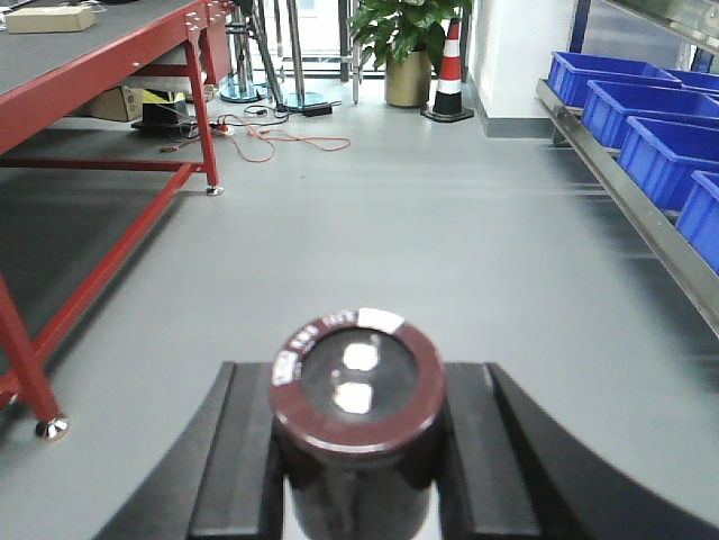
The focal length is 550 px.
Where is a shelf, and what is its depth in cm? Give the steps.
Location: (629, 186)
Endpoints: (623, 213), (646, 195)
Span in pixels = √((646 - 623)² + (213 - 195)²) = 29 px
Physical span ≈ 8.6 cm
Distance = focal length · physical span / span in pixels = 550 · 8.6 / 29 = 163.1 cm
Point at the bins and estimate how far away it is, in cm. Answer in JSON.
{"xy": [663, 147], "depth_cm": 159.2}
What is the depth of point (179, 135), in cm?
315.7
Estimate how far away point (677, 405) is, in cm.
145.7
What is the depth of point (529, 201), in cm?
239.0
